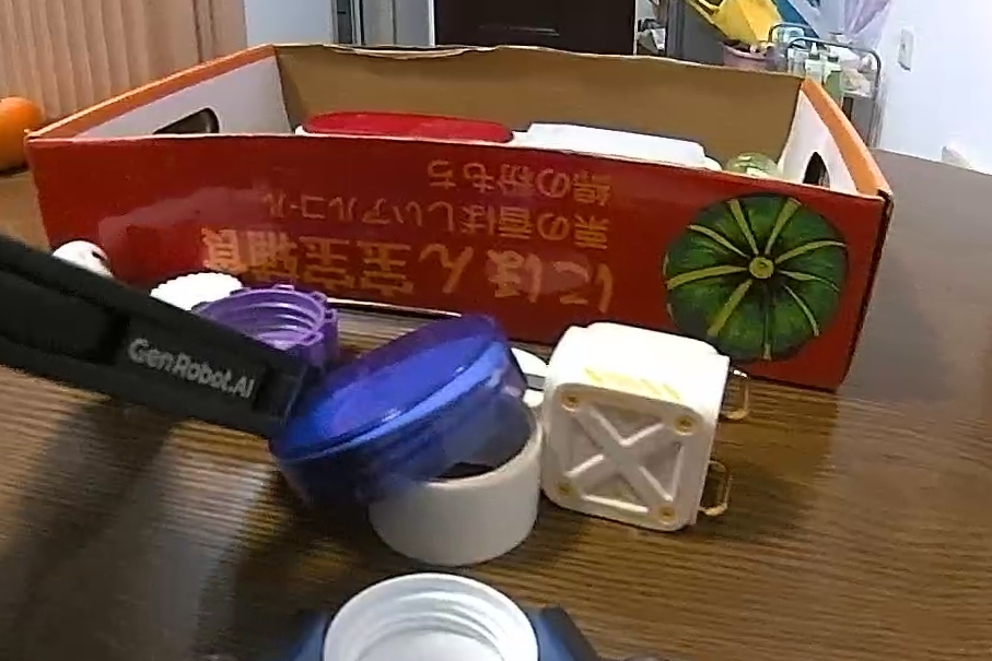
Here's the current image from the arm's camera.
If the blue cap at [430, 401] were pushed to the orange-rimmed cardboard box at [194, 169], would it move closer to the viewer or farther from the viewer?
farther
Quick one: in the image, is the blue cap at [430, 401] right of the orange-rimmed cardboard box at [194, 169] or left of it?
right
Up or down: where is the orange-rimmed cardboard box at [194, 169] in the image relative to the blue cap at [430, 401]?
up
